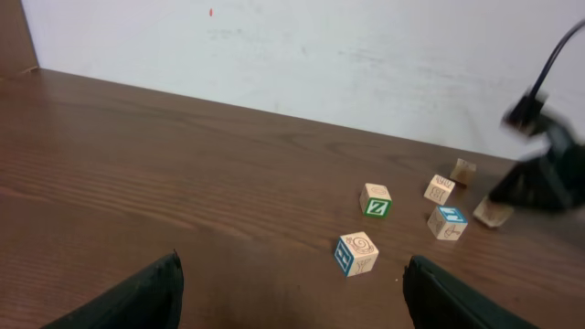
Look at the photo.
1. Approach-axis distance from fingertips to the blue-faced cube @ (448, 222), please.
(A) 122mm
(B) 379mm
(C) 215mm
(C)
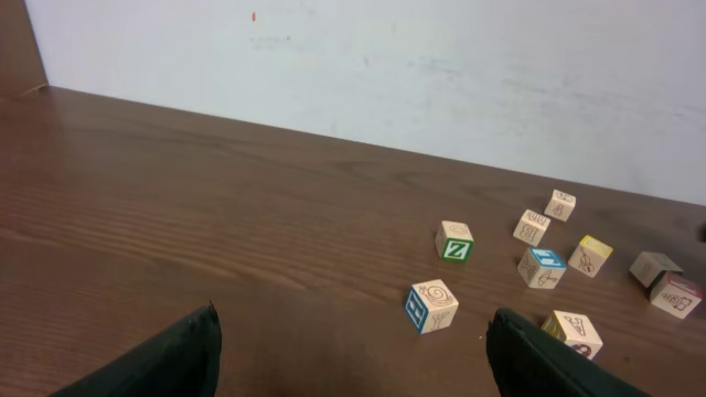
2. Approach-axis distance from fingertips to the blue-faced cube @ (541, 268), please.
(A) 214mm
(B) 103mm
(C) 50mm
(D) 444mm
(A)
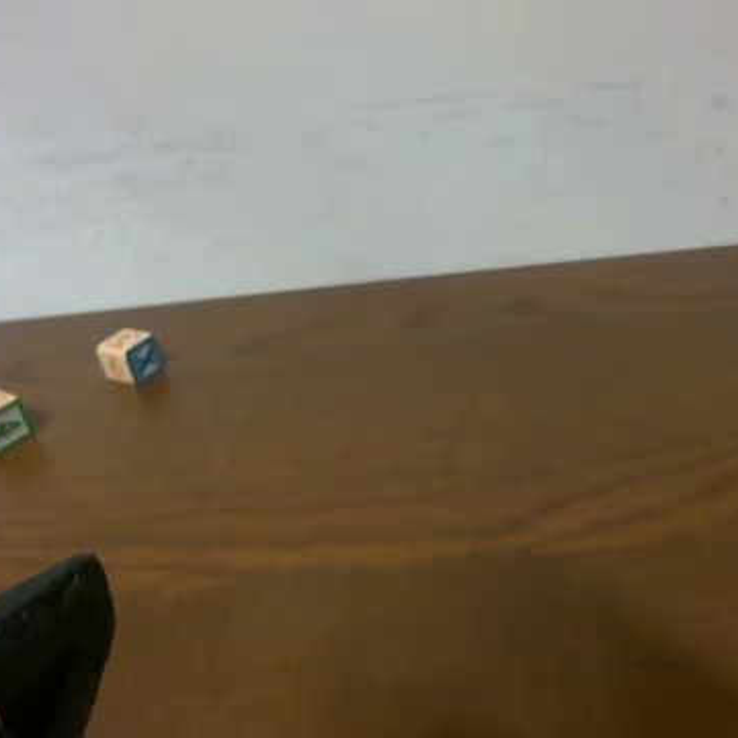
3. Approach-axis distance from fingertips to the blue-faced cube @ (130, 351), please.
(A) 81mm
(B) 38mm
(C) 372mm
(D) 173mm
(C)
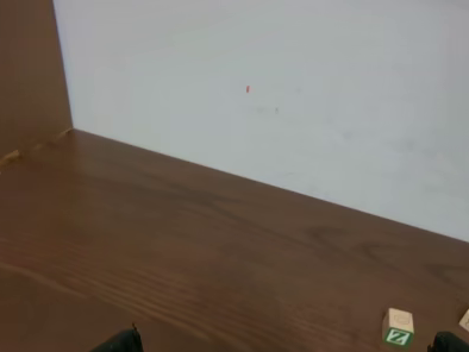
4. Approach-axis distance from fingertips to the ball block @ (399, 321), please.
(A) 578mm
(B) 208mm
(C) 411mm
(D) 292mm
(D)
